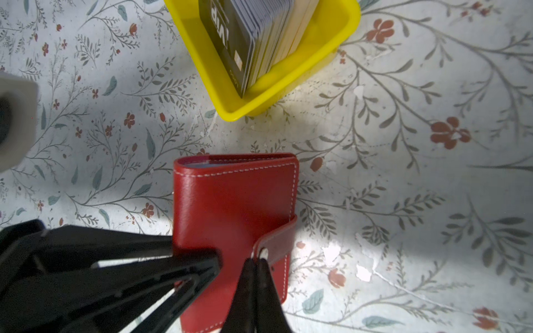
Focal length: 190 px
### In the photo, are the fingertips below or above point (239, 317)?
The fingertips appear above point (239, 317) in the photo.

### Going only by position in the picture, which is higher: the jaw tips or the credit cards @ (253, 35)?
In the picture, the credit cards @ (253, 35) appears higher than the jaw tips.

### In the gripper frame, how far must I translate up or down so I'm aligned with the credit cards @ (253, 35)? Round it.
Move the gripper 10 centimeters up.

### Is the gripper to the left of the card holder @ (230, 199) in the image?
No

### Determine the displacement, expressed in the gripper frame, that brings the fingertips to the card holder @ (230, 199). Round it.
Move 2 centimeters left, 3 centimeters up and 2 centimeters forward.

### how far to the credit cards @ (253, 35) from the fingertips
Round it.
Something like 12 centimeters.

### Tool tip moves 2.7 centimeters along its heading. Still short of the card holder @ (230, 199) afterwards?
No

